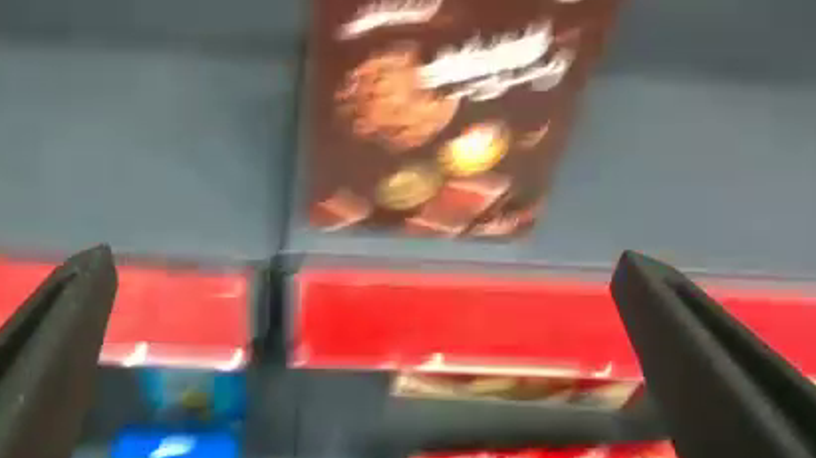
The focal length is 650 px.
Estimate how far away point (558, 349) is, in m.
0.260
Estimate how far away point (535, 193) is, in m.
0.243
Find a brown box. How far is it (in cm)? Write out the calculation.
Position in the image: (459, 14)
Endpoints: (308, 85), (582, 85)
Size in the image = 582 - 308 = 274 px
True size ~ 8.7 cm
Depth = focal length * true size / size in the image = 650 * 8.7 / 274 = 20.6 cm
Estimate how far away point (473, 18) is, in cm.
19.0
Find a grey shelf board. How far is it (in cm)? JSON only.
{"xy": [759, 161], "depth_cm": 29.8}
